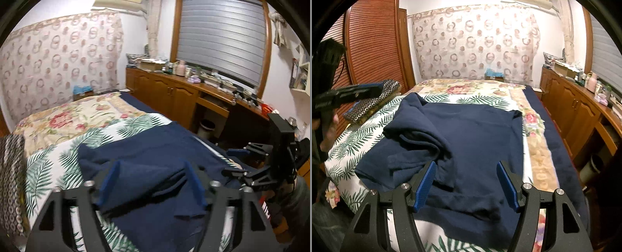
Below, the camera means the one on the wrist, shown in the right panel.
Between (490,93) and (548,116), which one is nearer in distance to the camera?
(548,116)

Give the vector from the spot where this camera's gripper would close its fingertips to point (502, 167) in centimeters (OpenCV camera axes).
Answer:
(3.0, -0.7, -3.2)

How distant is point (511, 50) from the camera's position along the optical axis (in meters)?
1.518

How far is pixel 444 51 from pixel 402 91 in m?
1.129

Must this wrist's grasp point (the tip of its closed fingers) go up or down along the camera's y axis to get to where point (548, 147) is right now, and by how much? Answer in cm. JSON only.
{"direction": "down", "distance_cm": 4.8}

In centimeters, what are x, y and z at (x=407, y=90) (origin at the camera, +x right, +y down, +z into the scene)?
(-73.0, -52.2, 129.4)

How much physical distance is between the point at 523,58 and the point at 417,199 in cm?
218.0

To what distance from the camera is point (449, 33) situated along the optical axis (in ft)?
4.933

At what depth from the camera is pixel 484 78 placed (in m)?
1.890

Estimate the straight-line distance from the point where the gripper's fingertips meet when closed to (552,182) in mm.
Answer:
509

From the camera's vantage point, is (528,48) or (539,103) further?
(528,48)

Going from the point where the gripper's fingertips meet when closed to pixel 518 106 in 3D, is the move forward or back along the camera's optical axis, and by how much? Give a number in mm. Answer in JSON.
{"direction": "forward", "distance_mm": 768}

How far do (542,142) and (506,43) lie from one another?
5.727 ft

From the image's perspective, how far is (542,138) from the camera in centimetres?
60.5

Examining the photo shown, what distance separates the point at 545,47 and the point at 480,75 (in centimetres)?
136.5

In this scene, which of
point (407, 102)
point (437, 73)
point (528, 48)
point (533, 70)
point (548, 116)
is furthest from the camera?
point (437, 73)

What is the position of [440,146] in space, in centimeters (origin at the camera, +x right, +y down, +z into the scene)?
(-4.0, 2.1, 18.4)

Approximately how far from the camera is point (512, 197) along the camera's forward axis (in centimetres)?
6.7

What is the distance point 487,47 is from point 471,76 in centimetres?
59.7

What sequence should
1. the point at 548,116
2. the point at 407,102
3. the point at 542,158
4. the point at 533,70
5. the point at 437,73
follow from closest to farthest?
the point at 407,102 < the point at 542,158 < the point at 548,116 < the point at 533,70 < the point at 437,73

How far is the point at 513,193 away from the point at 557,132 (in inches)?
32.61

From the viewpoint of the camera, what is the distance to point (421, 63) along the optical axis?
6.372 ft

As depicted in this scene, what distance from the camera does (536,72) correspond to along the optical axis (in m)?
1.677

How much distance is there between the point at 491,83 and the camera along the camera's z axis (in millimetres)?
1323

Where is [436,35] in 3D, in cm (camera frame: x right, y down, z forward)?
(-51.4, -169.0, 153.9)

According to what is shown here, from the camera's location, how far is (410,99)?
262 millimetres

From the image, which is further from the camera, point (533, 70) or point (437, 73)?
point (437, 73)
